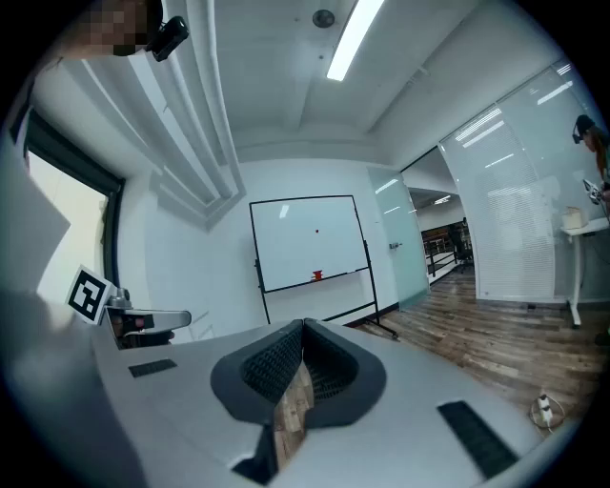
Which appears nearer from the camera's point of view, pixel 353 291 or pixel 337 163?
pixel 353 291

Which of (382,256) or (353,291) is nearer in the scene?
(353,291)

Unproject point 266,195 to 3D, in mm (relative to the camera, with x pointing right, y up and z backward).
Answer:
(-503, 656, -1742)

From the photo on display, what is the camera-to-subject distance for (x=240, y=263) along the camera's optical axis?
62.21 inches

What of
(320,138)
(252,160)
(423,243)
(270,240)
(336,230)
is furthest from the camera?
(423,243)

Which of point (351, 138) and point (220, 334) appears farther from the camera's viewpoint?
point (351, 138)

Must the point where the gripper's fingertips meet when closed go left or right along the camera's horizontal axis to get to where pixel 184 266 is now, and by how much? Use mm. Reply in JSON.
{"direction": "left", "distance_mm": 999}

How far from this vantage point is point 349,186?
2.033 m

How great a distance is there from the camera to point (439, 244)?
2832mm

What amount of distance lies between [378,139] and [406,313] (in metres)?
3.349

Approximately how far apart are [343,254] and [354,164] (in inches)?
63.43

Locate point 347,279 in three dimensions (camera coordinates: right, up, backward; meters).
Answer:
(0.550, -0.430, -1.840)

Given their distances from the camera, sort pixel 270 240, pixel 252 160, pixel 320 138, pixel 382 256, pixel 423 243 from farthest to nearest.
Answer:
pixel 423 243, pixel 320 138, pixel 382 256, pixel 252 160, pixel 270 240

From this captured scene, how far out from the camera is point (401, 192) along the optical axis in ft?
7.264

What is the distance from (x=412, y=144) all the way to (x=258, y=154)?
2.585 metres

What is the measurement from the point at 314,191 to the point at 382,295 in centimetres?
181.7

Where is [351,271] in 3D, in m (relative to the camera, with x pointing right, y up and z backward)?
(0.500, -0.264, -1.536)

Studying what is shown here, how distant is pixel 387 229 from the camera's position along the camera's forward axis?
201.6cm

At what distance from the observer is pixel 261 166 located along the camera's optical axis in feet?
5.839

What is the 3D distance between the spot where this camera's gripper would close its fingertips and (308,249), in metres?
1.345

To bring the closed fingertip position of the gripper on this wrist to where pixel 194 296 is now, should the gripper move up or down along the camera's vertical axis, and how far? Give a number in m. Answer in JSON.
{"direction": "down", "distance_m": 0.382}

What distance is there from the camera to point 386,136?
2.258 meters

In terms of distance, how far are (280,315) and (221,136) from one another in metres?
1.809

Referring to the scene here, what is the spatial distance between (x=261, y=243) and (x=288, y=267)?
345 mm

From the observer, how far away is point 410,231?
6.930 feet

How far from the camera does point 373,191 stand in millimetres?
2129

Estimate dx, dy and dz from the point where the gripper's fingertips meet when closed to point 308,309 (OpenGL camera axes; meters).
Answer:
(0.037, -0.704, -1.570)
